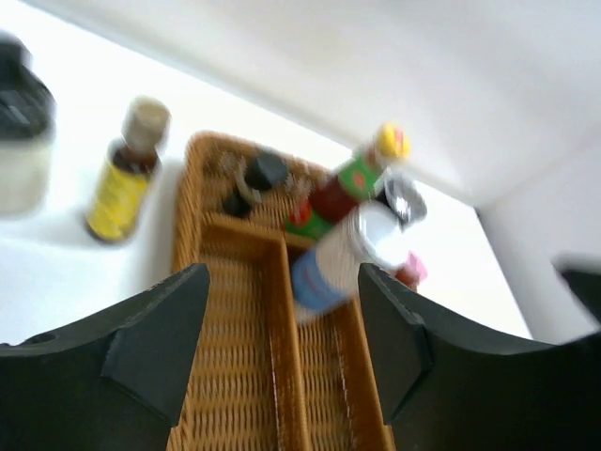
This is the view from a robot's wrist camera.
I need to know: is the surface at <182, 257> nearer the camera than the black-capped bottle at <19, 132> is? no
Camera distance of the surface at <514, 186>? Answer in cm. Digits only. 84.0
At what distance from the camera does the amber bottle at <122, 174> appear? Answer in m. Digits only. 0.273
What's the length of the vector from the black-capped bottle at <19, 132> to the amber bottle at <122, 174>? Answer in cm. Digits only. 6.9
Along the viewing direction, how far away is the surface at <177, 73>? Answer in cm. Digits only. 53.3
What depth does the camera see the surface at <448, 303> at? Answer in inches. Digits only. 23.4
